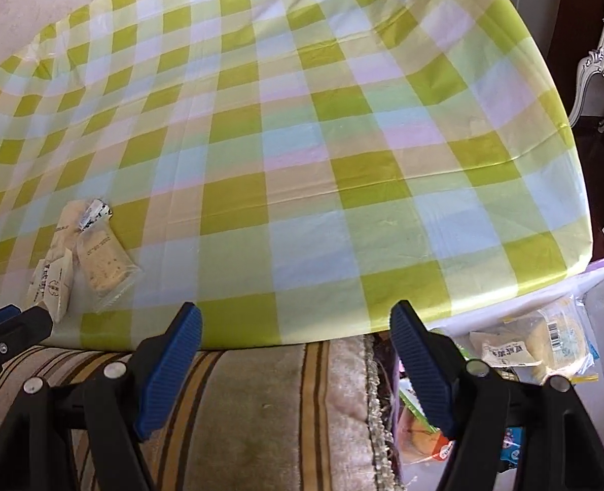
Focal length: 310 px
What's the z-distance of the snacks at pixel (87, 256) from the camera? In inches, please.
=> Approximately 8.6 in.
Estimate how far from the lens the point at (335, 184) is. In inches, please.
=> 9.7 in, roughly.
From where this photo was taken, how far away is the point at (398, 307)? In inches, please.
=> 4.3 in or so.
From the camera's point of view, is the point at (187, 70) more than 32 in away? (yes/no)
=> No
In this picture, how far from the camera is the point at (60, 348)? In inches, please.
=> Maybe 8.1 in.
